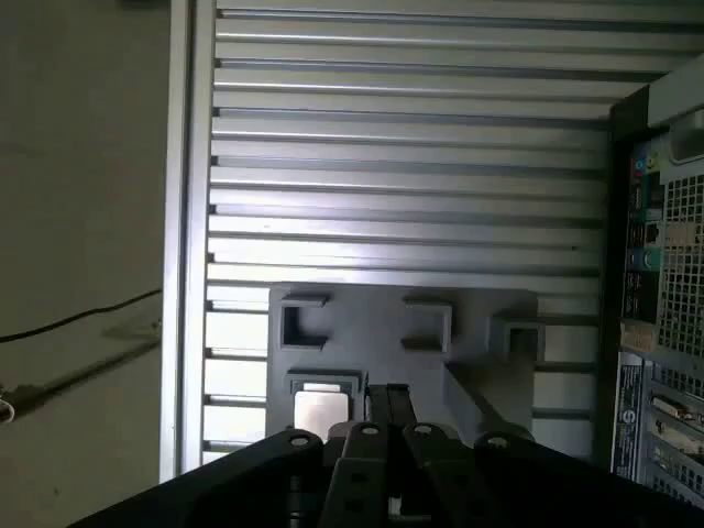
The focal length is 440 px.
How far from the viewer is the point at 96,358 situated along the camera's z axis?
1.210 metres

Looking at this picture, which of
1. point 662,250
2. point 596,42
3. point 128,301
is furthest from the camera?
point 128,301

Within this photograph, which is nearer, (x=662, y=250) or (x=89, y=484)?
(x=662, y=250)

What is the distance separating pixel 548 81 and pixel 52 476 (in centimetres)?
154.6

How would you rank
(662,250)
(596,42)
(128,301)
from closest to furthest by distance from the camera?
(662,250), (596,42), (128,301)

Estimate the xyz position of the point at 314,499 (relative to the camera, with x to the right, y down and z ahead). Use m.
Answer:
(-0.010, 0.057, 0.107)

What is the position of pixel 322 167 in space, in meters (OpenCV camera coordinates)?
(-0.025, -0.083, 0.355)

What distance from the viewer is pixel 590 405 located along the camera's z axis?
0.356 meters

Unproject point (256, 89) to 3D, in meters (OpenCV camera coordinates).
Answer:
(-0.079, -0.146, 0.353)

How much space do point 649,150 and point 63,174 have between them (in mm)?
1361

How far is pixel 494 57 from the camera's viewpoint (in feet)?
1.138

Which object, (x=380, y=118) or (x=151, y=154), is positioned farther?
(x=151, y=154)

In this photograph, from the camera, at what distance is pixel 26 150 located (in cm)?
119.4

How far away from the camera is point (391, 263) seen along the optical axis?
0.357 metres

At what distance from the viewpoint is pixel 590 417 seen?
356 mm

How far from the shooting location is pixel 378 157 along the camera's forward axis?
353 mm

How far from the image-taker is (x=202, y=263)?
0.358m

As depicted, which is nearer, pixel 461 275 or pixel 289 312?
pixel 289 312

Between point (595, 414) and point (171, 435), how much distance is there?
1.142 ft

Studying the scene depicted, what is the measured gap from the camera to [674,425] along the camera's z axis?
0.299m

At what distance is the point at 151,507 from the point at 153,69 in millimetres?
1353

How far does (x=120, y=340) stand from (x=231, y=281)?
1.028 metres

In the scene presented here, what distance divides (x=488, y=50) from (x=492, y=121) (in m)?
0.057
